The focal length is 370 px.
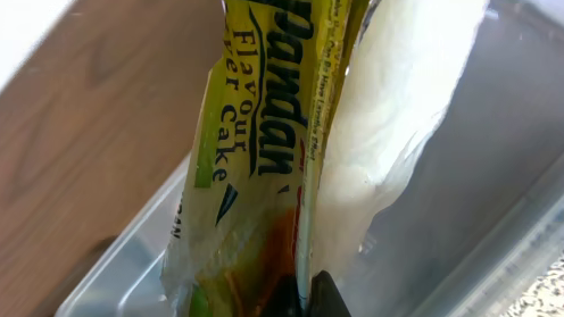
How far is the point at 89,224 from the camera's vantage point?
32.0 centimetres

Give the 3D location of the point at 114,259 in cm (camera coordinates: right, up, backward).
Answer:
(-8.1, -4.9, -18.1)

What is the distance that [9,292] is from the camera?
1.102 ft

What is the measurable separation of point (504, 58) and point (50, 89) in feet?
1.300

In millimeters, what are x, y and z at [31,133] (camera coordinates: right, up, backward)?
(-244, 24, -371)

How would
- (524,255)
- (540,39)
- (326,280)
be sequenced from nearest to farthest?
(326,280) → (524,255) → (540,39)

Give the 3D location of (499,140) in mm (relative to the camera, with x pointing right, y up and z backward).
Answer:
(132, 11, -217)

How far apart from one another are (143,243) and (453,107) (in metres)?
0.200

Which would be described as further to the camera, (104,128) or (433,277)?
(104,128)

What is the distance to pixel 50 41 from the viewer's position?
0.390 m

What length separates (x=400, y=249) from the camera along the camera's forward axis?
0.735 feet

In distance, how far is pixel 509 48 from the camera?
0.226 meters

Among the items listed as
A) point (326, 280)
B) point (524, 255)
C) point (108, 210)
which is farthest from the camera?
point (108, 210)

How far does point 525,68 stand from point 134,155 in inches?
11.68

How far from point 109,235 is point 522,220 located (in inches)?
11.86

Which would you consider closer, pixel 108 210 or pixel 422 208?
pixel 422 208

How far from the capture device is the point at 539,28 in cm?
22.1

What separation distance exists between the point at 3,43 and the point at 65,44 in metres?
0.053

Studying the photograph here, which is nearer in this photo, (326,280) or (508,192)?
(326,280)

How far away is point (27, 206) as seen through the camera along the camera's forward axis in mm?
351

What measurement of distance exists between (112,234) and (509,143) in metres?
0.301

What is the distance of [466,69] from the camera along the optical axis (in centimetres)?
23.4

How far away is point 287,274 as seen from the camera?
3.29 inches
